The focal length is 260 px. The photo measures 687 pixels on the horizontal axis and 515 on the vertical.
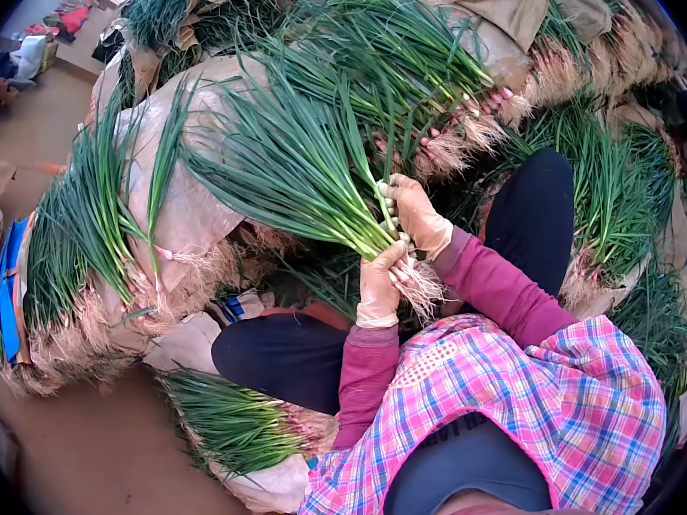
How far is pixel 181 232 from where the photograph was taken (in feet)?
1.518

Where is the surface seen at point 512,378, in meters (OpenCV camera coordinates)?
(0.176, 0.127, 0.212)

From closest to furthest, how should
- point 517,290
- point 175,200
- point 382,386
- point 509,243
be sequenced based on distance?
point 517,290 < point 382,386 < point 509,243 < point 175,200

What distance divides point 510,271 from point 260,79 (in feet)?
2.059

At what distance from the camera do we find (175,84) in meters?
0.489

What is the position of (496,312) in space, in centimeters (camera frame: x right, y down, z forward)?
(23.7, 8.8, 35.5)

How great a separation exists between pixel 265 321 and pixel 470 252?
374 millimetres

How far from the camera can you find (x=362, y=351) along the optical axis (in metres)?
0.380

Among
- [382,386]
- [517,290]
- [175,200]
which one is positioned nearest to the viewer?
[517,290]

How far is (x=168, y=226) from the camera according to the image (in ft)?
1.486

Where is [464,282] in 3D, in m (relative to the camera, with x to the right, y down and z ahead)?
(0.186, 0.040, 0.375)

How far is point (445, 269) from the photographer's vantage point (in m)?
0.397

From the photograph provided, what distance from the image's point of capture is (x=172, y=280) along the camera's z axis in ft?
1.420

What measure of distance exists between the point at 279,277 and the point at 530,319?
2.024 ft

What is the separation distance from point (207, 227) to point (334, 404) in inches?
16.65

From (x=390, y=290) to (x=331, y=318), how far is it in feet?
1.049

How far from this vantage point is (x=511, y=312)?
0.332 m

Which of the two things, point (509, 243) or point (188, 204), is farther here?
point (188, 204)

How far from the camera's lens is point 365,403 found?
0.373 meters

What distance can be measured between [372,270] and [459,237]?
141mm

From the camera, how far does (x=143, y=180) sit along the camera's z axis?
43.2 cm

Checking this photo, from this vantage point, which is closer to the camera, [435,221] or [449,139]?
[435,221]
